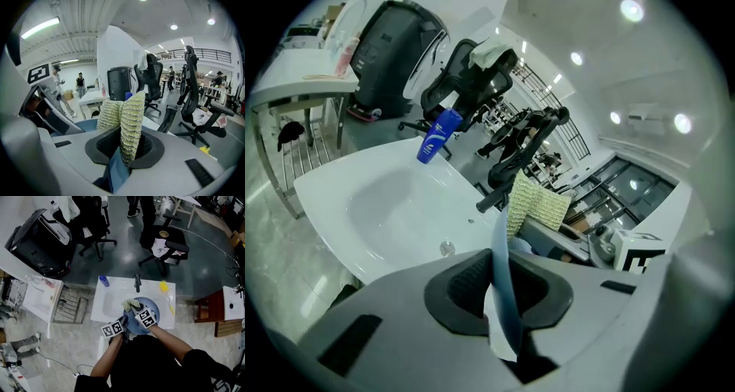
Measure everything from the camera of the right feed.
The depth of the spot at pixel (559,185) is 199.8 in.
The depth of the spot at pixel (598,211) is 131.1 in.
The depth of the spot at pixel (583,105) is 148.9 in.
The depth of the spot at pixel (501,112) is 184.9 in.
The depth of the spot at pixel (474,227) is 14.0 in.
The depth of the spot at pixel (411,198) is 9.8 in.
